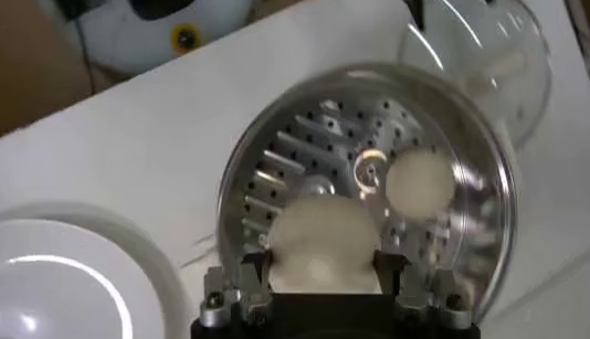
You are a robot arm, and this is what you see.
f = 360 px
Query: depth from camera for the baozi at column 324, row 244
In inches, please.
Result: 8.7
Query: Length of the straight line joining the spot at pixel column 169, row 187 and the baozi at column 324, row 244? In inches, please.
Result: 12.9
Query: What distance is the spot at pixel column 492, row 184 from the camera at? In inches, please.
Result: 14.2
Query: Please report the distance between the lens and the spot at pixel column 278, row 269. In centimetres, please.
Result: 22.3
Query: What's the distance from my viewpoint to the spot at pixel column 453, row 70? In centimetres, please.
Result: 56.5
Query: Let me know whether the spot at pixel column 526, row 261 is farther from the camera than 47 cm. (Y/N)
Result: Y
